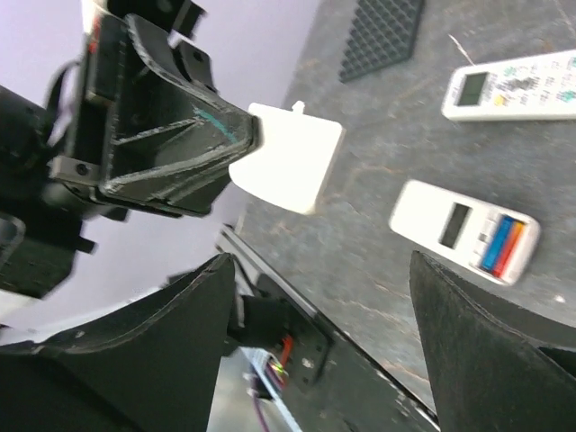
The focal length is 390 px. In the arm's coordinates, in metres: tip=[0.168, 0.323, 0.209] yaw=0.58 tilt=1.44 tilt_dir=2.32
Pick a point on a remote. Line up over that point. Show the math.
Remote: pixel (553, 85)
Going straight down, the gripper lands at: (554, 325)
Error right in the picture ≈ 0.053 m
Error up in the picture ≈ 0.157 m
Picture right, in the arm's axes = (cos(yaw), sin(yaw)) = (cos(0.58), sin(0.58)) = (0.836, 0.548)
Picture up, in the arm's axes = (-sin(yaw), cos(yaw)) = (-0.548, 0.836)
Move = error right * picture right + error up * picture up = 0.053 * (0.836, 0.548) + 0.157 * (-0.548, 0.836) = (-0.042, 0.160) m
Target = tip + move = (0.168, 0.323) + (-0.042, 0.160) = (0.126, 0.483) m
Length of the move = sqrt((-0.042)^2 + 0.160^2) = 0.165 m
Lined up already (within 0.02 m)? 0.165 >= 0.02, so no
